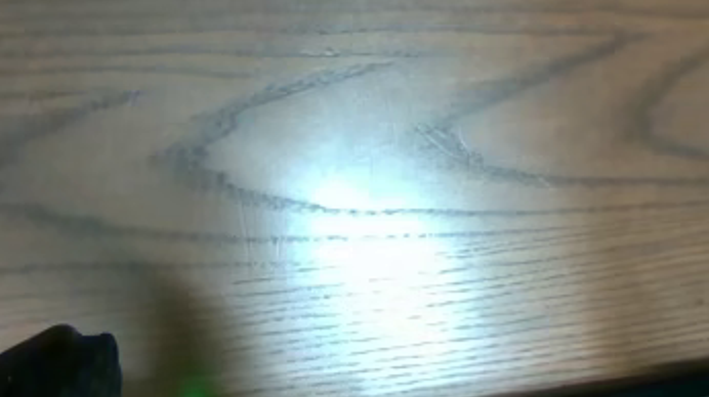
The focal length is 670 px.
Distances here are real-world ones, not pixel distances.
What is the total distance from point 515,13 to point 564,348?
0.190m

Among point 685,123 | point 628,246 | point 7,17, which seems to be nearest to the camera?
point 7,17

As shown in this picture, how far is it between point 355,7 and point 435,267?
13.5 centimetres

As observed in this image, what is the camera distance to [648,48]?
11.41 inches

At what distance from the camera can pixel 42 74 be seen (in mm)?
275

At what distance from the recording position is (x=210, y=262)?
321 mm

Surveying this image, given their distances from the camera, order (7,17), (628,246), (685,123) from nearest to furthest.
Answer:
(7,17) → (685,123) → (628,246)

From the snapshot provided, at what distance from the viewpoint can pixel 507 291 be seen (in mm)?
344

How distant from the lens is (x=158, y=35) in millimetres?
271

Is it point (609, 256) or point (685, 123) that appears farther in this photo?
point (609, 256)

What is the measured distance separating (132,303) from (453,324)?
157 mm

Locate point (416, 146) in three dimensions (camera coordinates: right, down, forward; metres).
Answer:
(0.029, -0.024, 0.303)

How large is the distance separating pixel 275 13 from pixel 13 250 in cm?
15.6

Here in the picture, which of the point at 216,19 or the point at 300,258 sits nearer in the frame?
the point at 216,19

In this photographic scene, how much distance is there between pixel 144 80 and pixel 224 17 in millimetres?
43

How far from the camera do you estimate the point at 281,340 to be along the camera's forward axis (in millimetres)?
344

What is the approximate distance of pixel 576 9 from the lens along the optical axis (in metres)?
0.279

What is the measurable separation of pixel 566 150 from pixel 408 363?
139 millimetres

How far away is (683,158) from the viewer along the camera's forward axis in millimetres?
318

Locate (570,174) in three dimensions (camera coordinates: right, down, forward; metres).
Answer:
(0.106, -0.011, 0.316)

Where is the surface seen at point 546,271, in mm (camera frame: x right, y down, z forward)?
(99, 37, 340)

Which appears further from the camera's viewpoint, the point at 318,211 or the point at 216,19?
the point at 318,211

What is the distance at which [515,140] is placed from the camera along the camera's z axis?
305mm
